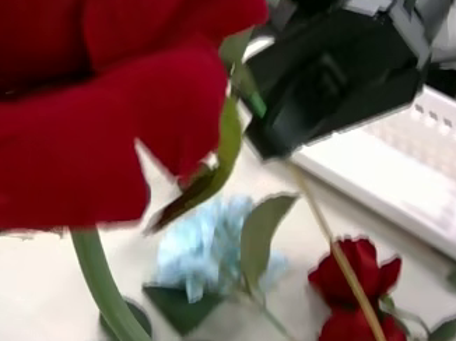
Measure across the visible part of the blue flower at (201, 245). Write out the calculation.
True span: about 8.1 cm
Edges: (162, 237), (239, 253)
Apparent span = sqrt((239 - 162)^2 + (253 - 237)^2) = 79 px
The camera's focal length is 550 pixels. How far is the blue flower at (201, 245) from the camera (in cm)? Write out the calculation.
Distance = focal length * true span / apparent span = 550 * 8.1 / 79 = 56.4 cm
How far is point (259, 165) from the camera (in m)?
0.804
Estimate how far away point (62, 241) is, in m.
0.588
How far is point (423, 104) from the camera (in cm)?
92.7
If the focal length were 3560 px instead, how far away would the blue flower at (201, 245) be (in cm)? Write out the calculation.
Distance = focal length * true span / apparent span = 3560 * 8.1 / 79 = 365.0 cm
